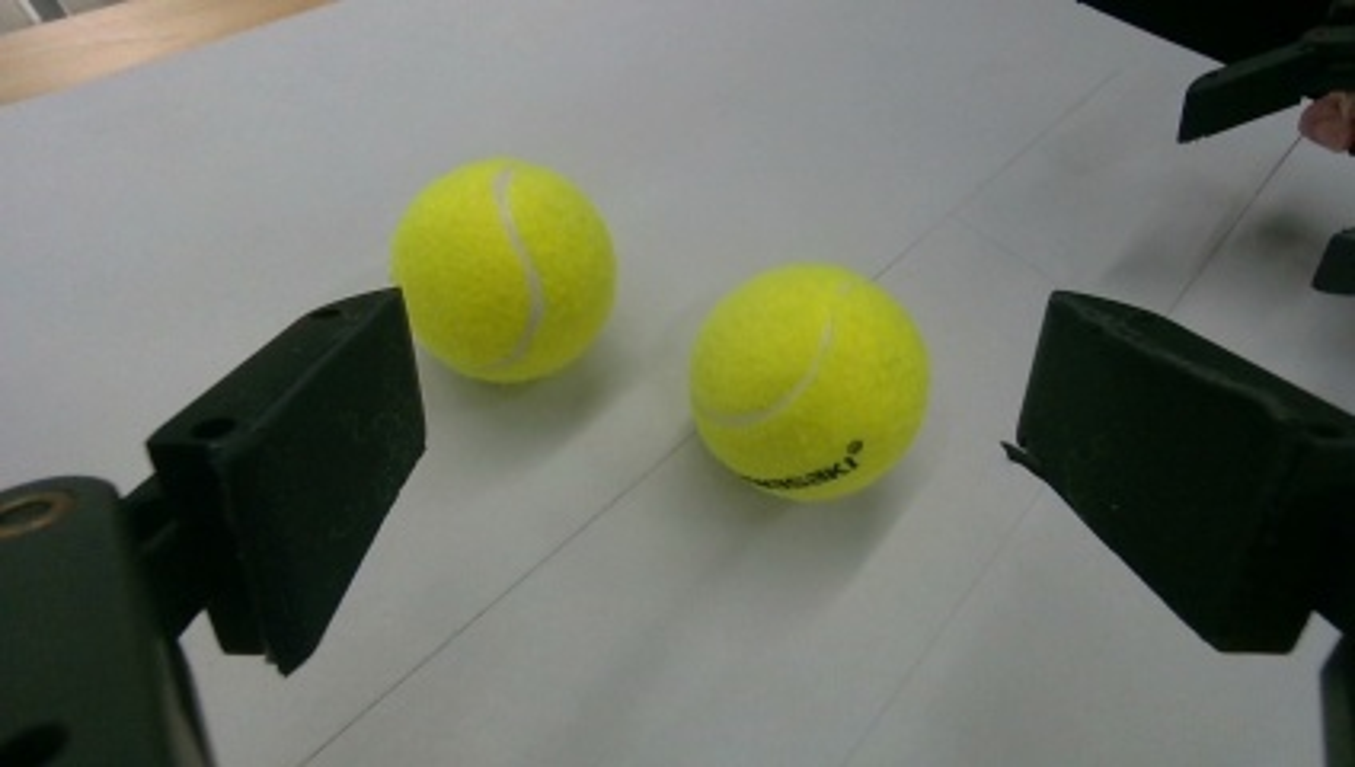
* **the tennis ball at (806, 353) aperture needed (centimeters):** 6
